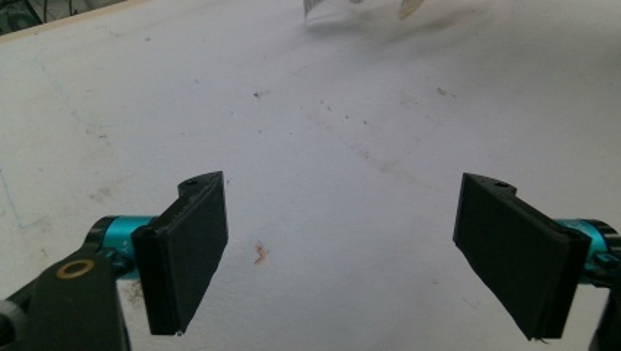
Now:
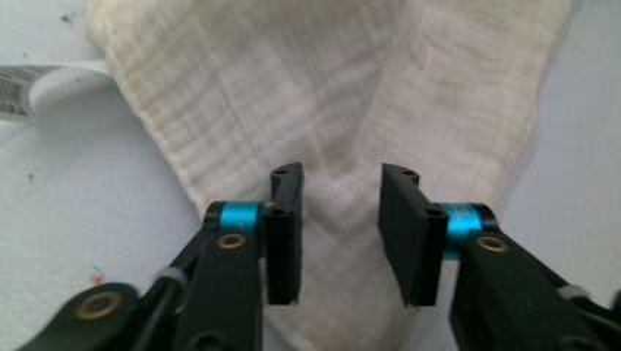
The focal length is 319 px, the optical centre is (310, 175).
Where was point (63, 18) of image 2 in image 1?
[255, 94]
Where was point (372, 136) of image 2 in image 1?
[447, 203]
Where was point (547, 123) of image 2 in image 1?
hidden
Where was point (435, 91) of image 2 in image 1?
hidden
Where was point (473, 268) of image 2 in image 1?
on the gripper
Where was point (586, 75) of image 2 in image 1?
out of view
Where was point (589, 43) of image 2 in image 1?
out of view
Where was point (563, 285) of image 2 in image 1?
on the gripper
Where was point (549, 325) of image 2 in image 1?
on the gripper
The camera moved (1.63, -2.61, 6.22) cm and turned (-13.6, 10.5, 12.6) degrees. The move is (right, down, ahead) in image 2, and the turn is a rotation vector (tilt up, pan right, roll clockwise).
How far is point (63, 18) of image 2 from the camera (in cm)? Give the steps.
Match in image 1: (255, 94)
Lens distortion: small
Corrected for the turn = (255, 94) rotated by (13.6, -10.5, -12.6) degrees = (155, 23)
Disparity in x = 155 - 63 = 92 px
Pixels from centre = 155 - 310 = -155 px
Depth = (focal length * move right - pixels from centre * move ahead) / disparity = (319 * 1.63 - (-155) * 6.22) / 92 = (519.97 - (-964.1)) / 92 = 1484.07 / 92 = 16.1 cm
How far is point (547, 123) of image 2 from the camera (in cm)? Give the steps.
Match in image 1: hidden, so can't triangulate
Estimated depth ≈ 13.5 cm
